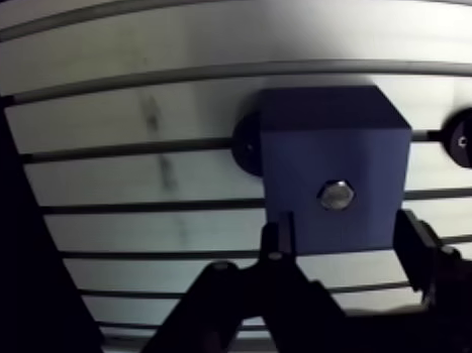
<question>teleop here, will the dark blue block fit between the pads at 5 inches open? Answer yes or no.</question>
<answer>yes</answer>
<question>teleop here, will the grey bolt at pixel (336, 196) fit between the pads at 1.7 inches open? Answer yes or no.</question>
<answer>yes</answer>
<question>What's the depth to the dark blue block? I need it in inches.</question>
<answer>~7.2 inches</answer>
